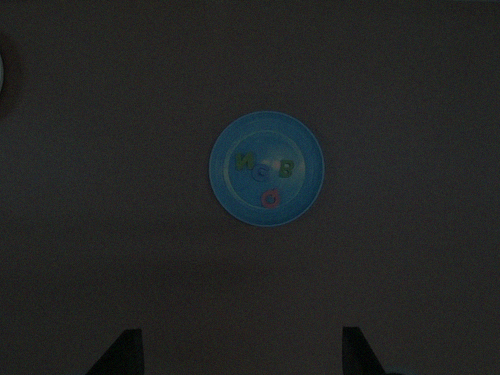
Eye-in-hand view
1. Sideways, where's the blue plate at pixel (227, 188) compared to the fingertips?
Left 51 millimeters.
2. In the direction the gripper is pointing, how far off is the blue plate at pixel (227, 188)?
439 millimeters.
